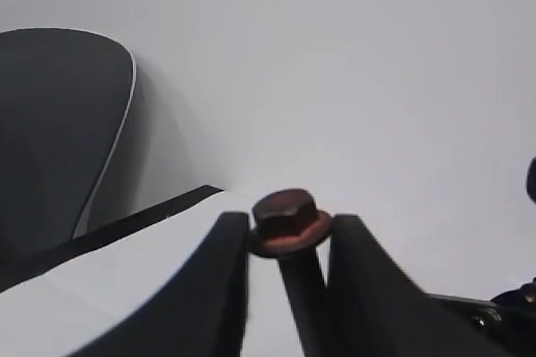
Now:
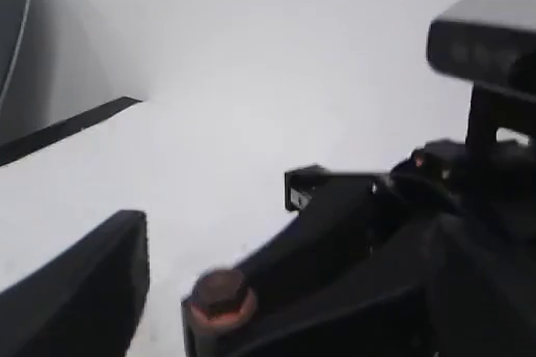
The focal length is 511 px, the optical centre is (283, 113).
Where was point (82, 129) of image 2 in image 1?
[167, 216]
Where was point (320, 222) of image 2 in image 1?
moved
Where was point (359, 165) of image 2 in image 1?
[438, 273]
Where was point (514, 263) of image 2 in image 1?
on the gripper
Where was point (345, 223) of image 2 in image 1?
moved
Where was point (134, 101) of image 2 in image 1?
[216, 190]
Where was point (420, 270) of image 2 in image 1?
moved
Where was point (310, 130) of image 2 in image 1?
[385, 231]
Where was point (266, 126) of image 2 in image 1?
hidden
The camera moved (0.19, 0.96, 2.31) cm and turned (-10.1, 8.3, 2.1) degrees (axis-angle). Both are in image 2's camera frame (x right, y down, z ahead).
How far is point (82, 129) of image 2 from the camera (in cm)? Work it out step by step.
Match in image 1: (167, 216)
Lens distortion: small
With the camera's turn undone = (167, 216) rotated by (10.1, -8.3, -2.1) degrees = (91, 133)
Disparity in x = 91 − 82 = 9 px, too small to triangulate
Estimated depth ≈ 79.9 cm
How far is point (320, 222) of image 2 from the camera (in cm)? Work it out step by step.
Match in image 1: it moved, so can't triangulate
Estimated depth ≈ 16.7 cm
